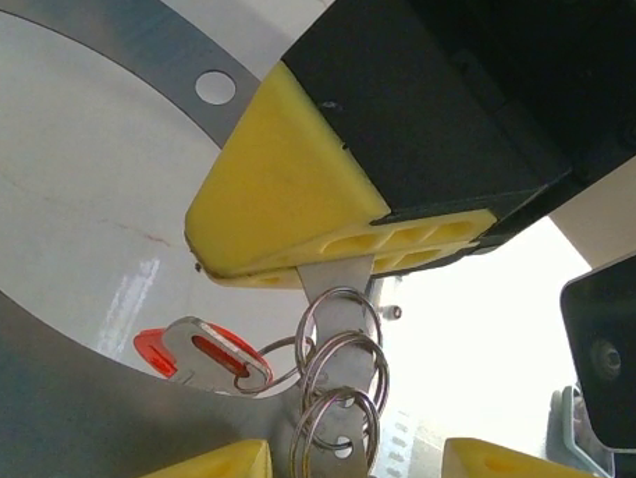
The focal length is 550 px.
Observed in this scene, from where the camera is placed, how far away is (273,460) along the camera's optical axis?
10.4cm

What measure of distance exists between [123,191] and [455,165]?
204mm

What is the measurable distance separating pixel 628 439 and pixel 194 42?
0.135 m

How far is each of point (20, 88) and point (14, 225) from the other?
2.34 inches

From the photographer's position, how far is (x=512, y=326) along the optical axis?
570 millimetres

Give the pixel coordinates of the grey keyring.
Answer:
(82, 4)

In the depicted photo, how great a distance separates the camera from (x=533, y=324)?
2.013 feet

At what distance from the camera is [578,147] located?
11.5 centimetres

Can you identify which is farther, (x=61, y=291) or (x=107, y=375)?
(x=61, y=291)

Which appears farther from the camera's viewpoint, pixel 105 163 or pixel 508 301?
pixel 508 301

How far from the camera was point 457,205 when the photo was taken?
0.102 meters

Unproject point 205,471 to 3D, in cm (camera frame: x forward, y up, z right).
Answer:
(7.8, -3.3, -1.6)

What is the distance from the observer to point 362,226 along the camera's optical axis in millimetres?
99

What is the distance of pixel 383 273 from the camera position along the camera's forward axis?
140 mm

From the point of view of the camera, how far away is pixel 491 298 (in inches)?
21.39

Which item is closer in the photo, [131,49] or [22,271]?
[131,49]

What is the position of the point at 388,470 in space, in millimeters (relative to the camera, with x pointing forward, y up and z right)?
(376, -163, 50)

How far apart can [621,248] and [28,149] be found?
0.749ft
